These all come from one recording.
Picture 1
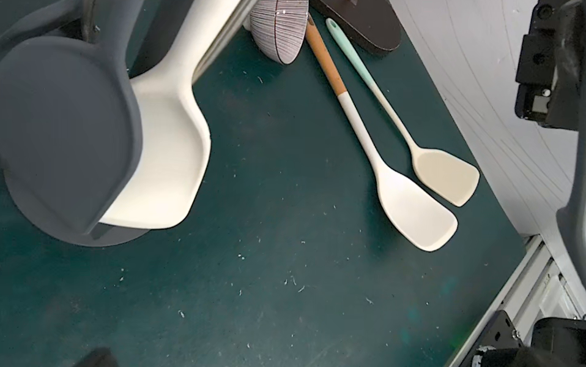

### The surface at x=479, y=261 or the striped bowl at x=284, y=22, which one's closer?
In this photo, of the striped bowl at x=284, y=22 and the surface at x=479, y=261, the one closer to the camera is the striped bowl at x=284, y=22.

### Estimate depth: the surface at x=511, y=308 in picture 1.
The range from the camera to the surface at x=511, y=308 in picture 1 is 0.593 m.

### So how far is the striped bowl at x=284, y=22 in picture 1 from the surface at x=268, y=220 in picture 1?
Going straight from the striped bowl at x=284, y=22 in picture 1 to the surface at x=268, y=220 in picture 1 covers 0.214 m.

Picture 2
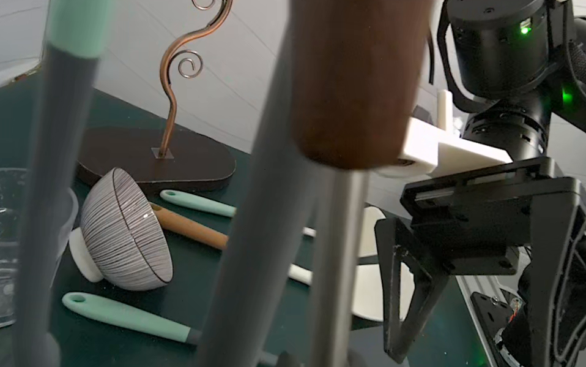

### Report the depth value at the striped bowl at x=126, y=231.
Relative to the camera, the striped bowl at x=126, y=231 sits at a depth of 0.348 m.

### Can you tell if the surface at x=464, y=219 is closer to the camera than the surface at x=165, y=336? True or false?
True

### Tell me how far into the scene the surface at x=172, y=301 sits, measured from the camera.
The surface at x=172, y=301 lies at roughly 0.412 m from the camera.

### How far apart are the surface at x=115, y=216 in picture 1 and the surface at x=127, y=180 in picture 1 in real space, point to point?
distance from the surface at x=115, y=216 in picture 1 to the surface at x=127, y=180 in picture 1 is roughly 0.041 m

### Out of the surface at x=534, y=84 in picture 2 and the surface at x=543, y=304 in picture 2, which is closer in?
Between the surface at x=534, y=84 in picture 2 and the surface at x=543, y=304 in picture 2, the one that comes first in depth is the surface at x=543, y=304 in picture 2.

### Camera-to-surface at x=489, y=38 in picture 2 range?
In camera coordinates, the surface at x=489, y=38 in picture 2 has a depth of 0.245 m.

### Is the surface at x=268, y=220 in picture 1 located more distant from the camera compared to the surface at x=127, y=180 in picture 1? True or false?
True

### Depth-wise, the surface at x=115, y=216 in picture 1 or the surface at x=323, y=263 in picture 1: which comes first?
From the camera's viewpoint, the closer of the surface at x=115, y=216 in picture 1 and the surface at x=323, y=263 in picture 1 is the surface at x=115, y=216 in picture 1.

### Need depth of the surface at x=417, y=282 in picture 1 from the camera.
Along the camera's viewing axis, the surface at x=417, y=282 in picture 1 is 0.515 m out.

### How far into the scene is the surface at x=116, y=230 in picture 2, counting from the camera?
In camera coordinates, the surface at x=116, y=230 in picture 2 has a depth of 0.349 m.

